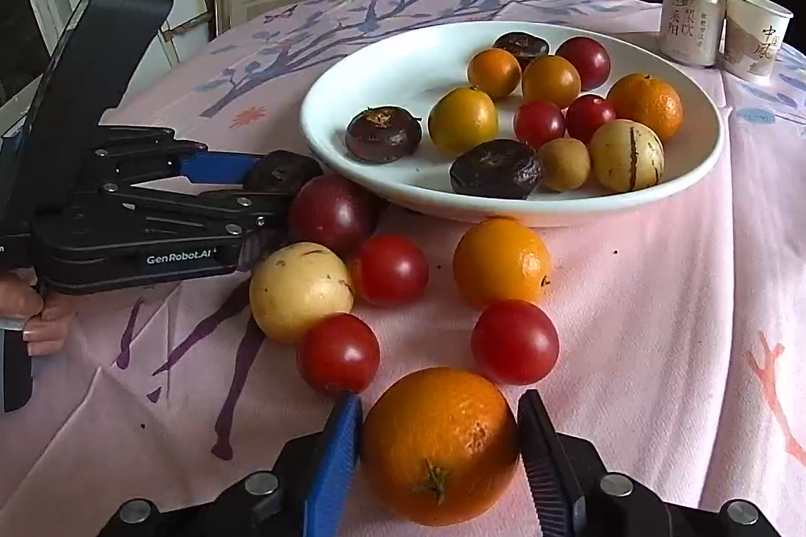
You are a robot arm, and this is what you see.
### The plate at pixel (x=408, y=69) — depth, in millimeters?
308 millimeters

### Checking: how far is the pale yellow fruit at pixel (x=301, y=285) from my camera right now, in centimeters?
16 centimeters

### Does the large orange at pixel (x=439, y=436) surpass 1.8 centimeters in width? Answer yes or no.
yes

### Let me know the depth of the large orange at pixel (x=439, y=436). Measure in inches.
4 inches

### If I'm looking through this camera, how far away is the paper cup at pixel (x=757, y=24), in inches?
11 inches

